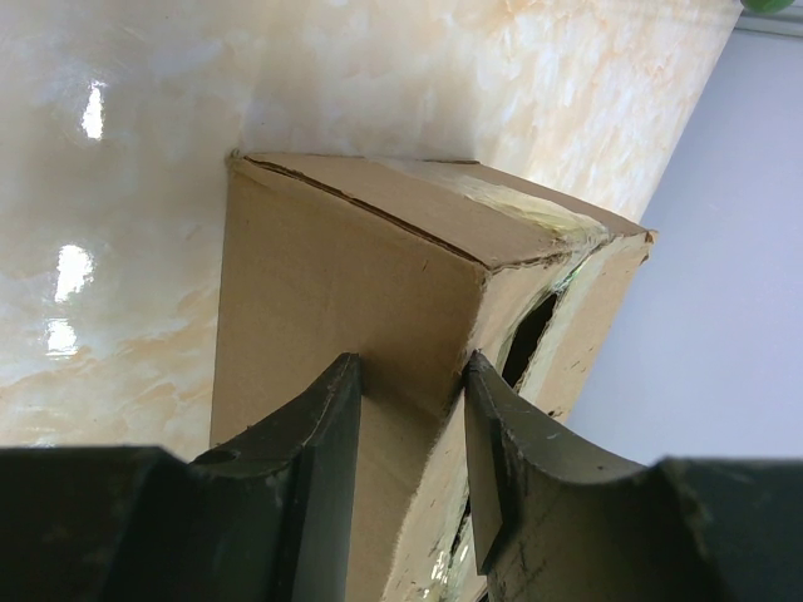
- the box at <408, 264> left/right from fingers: left 0.1 cm
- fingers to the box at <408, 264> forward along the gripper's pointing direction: 0.7 cm
